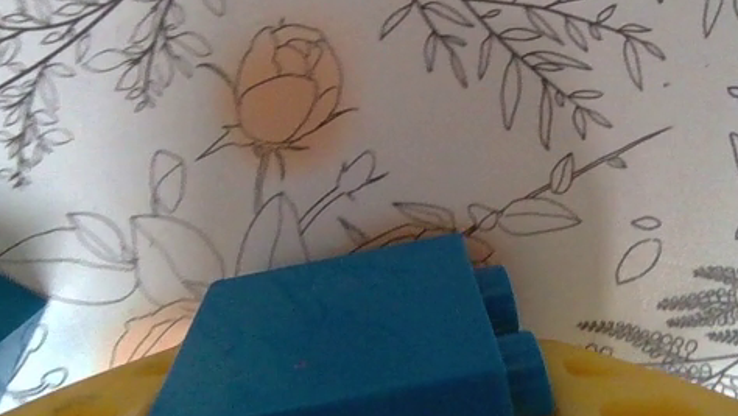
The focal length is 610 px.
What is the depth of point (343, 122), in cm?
9.2
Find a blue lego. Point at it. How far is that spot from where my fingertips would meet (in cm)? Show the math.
Where the fingertips would meet: pixel (373, 371), depth ≈ 9.3 cm
Blue lego: pixel (369, 380), depth ≈ 6.6 cm
Forward = object depth - fingertip depth = 6.6 - 9.3 = -2.7 cm
Right of the fingertips ≈ -0.1 cm
Down from the fingertips ≈ -0.9 cm
Distance = √(forward² + right² + down²) = √((-2.7)² + (-0.1)² + (-0.9)²) = 2.8 cm
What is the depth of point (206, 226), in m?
0.099
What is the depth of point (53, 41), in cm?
9.4
